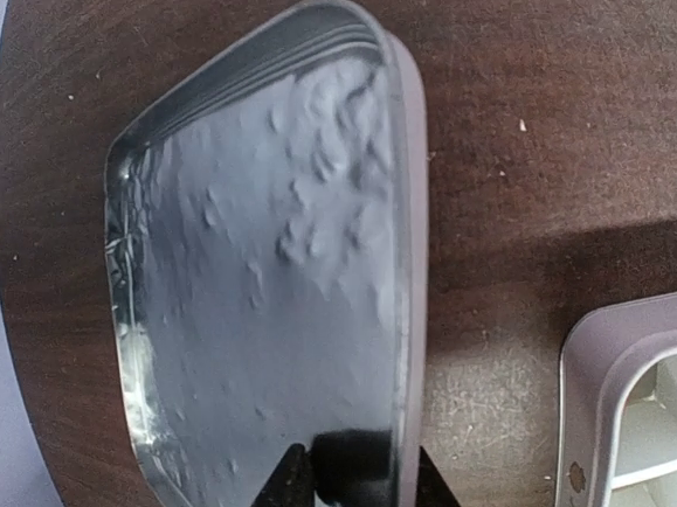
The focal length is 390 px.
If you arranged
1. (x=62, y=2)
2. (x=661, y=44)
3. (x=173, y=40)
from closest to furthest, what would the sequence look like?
(x=661, y=44) < (x=173, y=40) < (x=62, y=2)

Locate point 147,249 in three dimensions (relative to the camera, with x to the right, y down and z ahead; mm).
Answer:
(-88, -2, 167)

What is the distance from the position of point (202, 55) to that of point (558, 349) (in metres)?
0.212

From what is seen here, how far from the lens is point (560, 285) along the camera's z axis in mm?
138

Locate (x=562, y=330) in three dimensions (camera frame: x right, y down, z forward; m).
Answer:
(0.090, 0.031, 0.139)

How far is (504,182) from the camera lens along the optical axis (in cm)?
14.2

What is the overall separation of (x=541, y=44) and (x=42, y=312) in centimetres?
32.5

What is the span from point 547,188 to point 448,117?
0.159 feet

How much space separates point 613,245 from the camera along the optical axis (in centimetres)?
13.1

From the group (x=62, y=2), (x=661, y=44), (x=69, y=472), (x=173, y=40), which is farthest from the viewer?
(x=69, y=472)

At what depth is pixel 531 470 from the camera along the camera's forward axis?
14.4 cm

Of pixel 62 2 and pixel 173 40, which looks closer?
pixel 173 40

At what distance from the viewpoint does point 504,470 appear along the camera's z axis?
0.483 ft

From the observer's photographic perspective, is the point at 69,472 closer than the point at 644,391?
No

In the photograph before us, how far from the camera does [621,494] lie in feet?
0.403

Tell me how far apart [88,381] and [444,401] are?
21.3 centimetres

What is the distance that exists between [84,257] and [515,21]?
253 mm

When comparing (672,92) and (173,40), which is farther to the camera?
(173,40)

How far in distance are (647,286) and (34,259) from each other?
348 mm

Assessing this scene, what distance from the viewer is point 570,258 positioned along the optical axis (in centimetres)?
13.6

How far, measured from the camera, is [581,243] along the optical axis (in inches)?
5.31

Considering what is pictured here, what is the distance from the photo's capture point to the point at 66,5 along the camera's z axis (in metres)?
0.201

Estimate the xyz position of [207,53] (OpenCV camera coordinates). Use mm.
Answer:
(-66, -100, 171)
